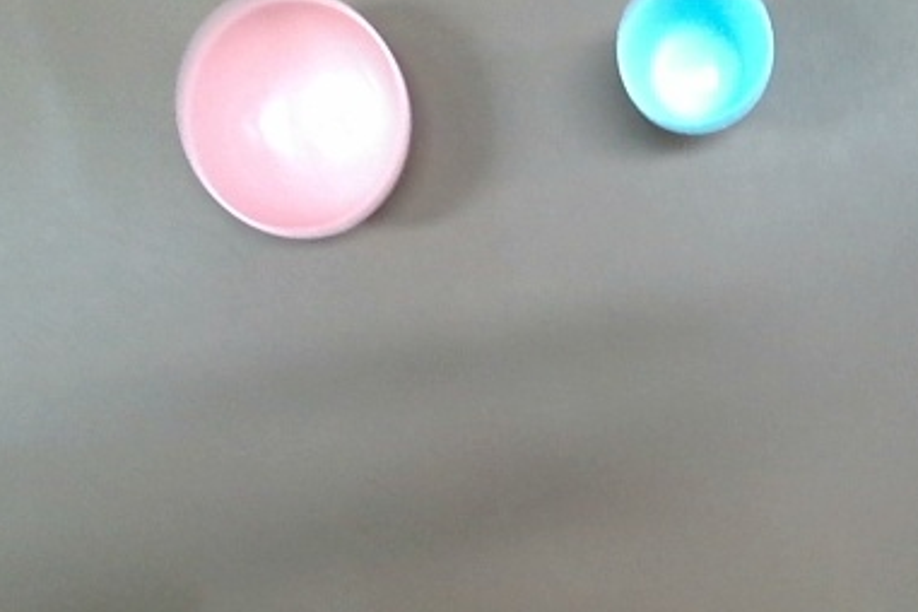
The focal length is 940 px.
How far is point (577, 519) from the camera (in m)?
0.603
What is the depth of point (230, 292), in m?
0.605
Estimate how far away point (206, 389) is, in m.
0.621
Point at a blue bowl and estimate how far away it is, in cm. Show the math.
Position in the image: (695, 32)
Edges: (618, 49), (772, 49)
Apparent span = 772 - 618 = 154 px
True span: about 8.1 cm
Distance from the camera = focal length * true span / apparent span = 940 * 8.1 / 154 = 49.4 cm
